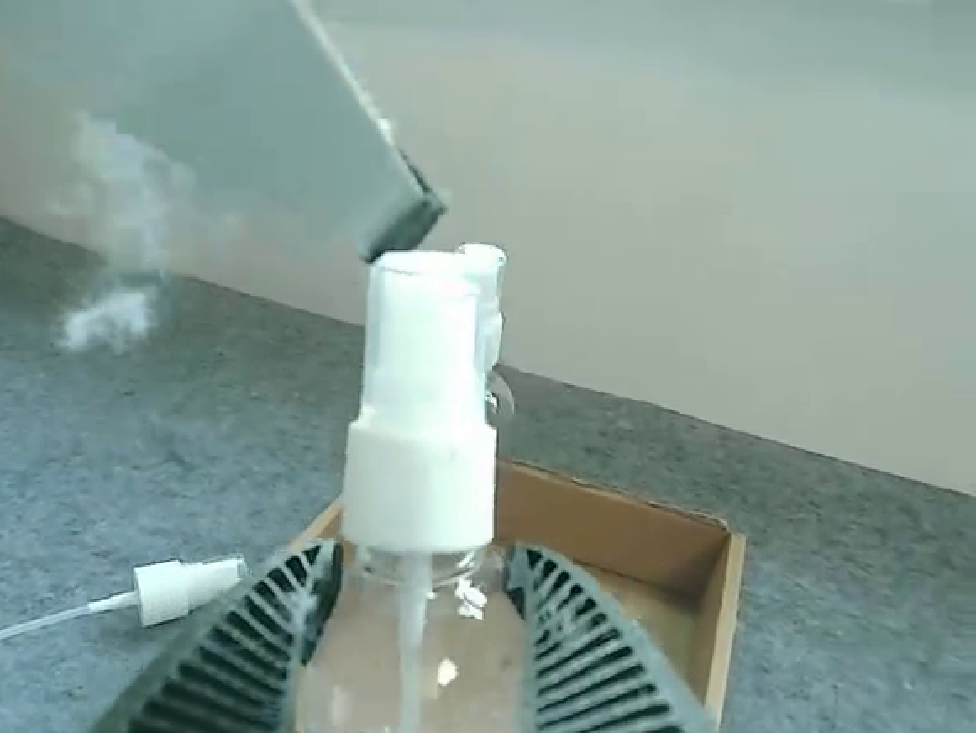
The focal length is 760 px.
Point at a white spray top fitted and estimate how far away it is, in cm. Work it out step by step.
Position in the image: (422, 437)
Opposite edges: (362, 400), (485, 403)
Span in the image = √((485 − 362)² + (403 − 400)²) = 123 px
Actual span ≈ 1.7 cm
Depth = focal length × actual span ÷ span in the image = 760 × 1.7 ÷ 123 = 10.5 cm
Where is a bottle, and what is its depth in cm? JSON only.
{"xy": [410, 681], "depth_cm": 11.3}
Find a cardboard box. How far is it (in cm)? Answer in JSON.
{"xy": [667, 562], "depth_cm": 31.9}
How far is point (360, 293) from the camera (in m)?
0.529
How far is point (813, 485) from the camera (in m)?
0.411
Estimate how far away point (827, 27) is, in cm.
35.4
